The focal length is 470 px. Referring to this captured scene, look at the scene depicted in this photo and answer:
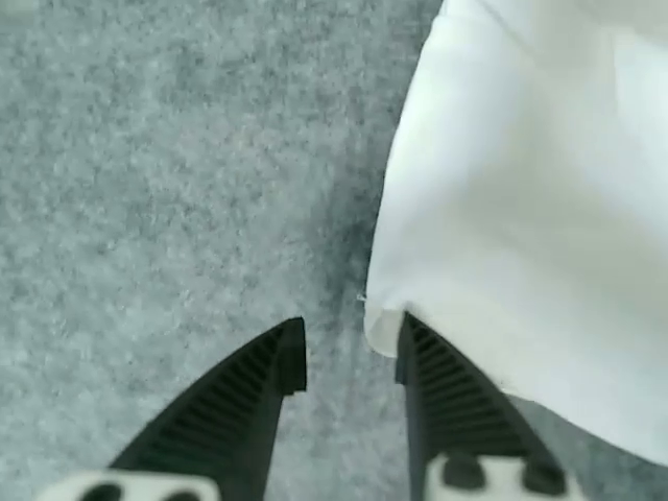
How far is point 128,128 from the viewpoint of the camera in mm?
147

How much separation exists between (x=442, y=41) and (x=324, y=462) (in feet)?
0.439

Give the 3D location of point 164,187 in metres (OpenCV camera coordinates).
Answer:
(-0.053, -0.020, 0.149)

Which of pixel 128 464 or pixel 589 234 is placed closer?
pixel 128 464

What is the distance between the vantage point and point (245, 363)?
0.108 meters

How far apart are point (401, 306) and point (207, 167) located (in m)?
0.073

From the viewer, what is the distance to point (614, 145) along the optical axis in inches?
4.90

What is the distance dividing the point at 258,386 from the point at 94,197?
0.299 feet

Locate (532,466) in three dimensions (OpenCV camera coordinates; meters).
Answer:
(0.032, 0.034, 0.075)

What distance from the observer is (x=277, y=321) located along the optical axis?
151 millimetres

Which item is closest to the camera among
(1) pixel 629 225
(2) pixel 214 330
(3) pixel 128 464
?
(3) pixel 128 464

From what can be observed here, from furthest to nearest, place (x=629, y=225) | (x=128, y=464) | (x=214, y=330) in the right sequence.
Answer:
(x=214, y=330), (x=629, y=225), (x=128, y=464)

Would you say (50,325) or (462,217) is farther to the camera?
(50,325)

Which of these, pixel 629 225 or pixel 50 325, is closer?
pixel 629 225

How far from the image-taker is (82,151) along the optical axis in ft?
0.491

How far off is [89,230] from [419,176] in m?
0.107

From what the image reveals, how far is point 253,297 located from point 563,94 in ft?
0.348

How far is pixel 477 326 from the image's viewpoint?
0.132m

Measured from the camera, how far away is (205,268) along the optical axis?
0.151 meters

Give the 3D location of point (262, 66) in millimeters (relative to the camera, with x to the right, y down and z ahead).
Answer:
(-21, -55, 139)

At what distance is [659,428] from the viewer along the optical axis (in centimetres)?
14.0

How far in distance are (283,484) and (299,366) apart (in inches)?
2.50

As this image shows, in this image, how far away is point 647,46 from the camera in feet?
0.416
